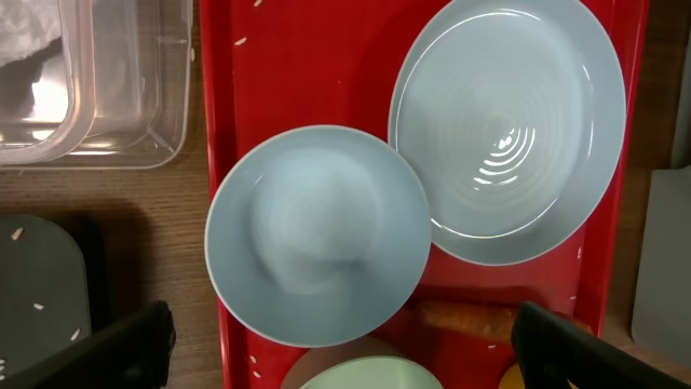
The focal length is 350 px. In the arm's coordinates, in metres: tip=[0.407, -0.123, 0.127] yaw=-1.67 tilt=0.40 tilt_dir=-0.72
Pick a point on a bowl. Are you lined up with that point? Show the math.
Bowl: pixel (317, 238)
Going straight down, the gripper lands at: (294, 220)
Error right in the image ≈ 0.015 m
Error up in the image ≈ -0.013 m
Image right, in the arm's axes = (cos(yaw), sin(yaw)) = (cos(-1.67), sin(-1.67)) = (-0.099, -0.995)
Image up, in the arm's axes = (-sin(yaw), cos(yaw)) = (0.995, -0.099)
Move = error right × image right + error up × image up = 0.015 × (-0.099, -0.995) + (-0.013) × (0.995, -0.099) = (-0.014, -0.014) m
Goal = tip + move = (0.407, -0.123) + (-0.014, -0.014) = (0.393, -0.137) m
Distance to move = √((-0.014)² + (-0.014)²) = 0.01980 m
Lined up (within 0.02 m)? 0.01980 < 0.02, so yes
